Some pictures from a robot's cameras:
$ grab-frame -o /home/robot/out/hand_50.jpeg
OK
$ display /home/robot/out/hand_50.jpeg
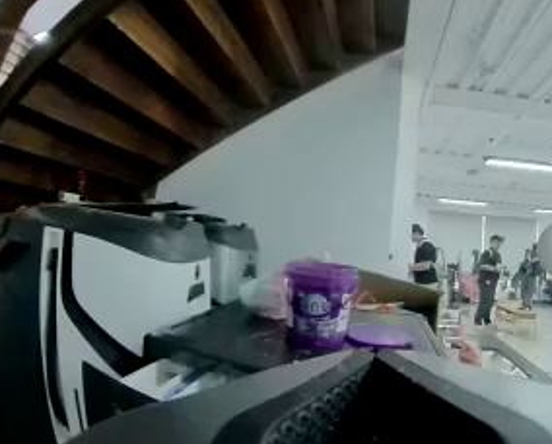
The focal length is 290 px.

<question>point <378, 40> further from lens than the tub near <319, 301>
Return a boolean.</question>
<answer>True</answer>
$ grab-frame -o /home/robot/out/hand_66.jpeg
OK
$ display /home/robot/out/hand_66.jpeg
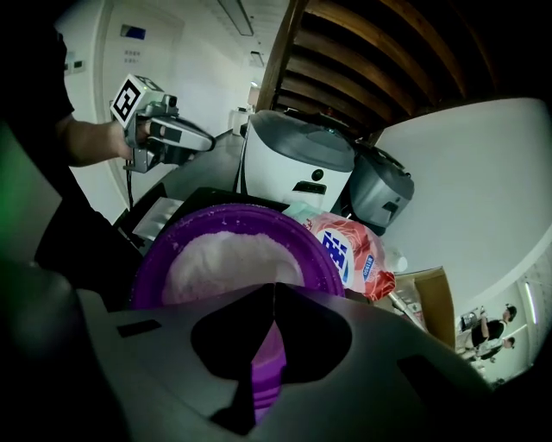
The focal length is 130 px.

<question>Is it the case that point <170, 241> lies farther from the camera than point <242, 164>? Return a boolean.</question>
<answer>False</answer>
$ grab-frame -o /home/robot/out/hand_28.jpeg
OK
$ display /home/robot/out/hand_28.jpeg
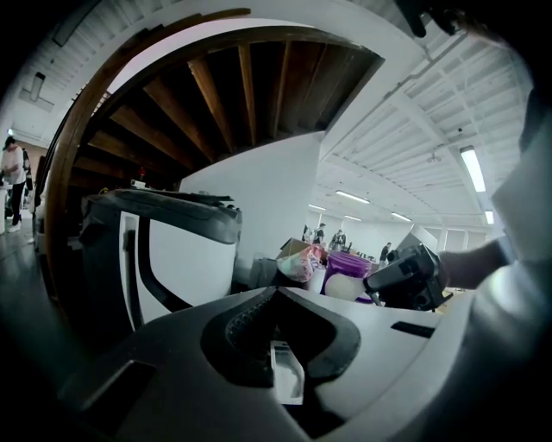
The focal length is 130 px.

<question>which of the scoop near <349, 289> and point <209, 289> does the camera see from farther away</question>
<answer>Point <209, 289>.</answer>
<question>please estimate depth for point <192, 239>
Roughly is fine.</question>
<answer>0.3m.</answer>
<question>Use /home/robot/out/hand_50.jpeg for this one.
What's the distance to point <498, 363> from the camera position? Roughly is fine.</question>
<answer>1.0m.</answer>
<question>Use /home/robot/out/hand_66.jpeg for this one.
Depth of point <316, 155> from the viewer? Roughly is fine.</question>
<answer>0.4m.</answer>
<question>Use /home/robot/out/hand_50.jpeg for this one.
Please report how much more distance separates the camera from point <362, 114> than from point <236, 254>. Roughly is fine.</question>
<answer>0.3m.</answer>
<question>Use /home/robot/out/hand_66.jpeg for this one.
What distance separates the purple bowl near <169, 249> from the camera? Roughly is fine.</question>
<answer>0.1m.</answer>
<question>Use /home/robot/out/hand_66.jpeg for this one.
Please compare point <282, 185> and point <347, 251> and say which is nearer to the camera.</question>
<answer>Point <347, 251>.</answer>
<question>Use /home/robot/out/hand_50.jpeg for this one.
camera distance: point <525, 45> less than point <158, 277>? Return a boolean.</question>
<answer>False</answer>
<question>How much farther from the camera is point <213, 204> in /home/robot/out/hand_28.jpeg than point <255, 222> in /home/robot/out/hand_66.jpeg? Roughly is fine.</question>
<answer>0.4m.</answer>
